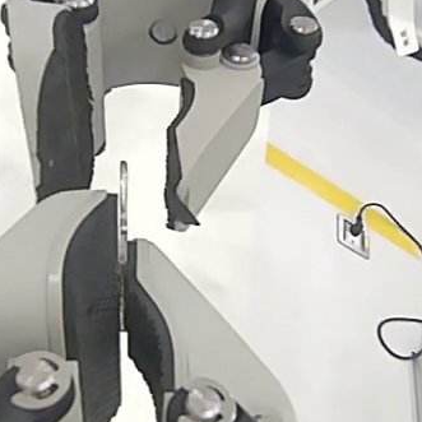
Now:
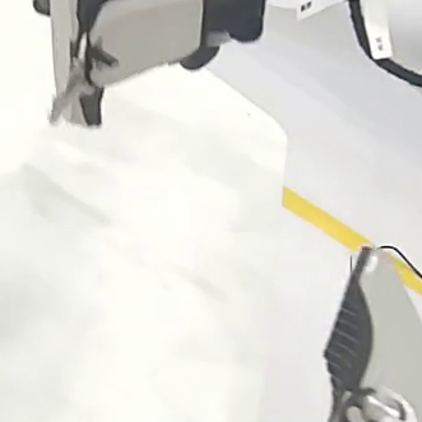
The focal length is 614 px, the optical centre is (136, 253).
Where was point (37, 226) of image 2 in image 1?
[12, 188]
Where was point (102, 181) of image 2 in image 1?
hidden
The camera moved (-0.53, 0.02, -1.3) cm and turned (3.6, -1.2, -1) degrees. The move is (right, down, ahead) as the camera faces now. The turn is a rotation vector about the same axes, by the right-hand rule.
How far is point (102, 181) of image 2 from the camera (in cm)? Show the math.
Match in image 1: hidden, so can't triangulate
Depth: about 47.5 cm
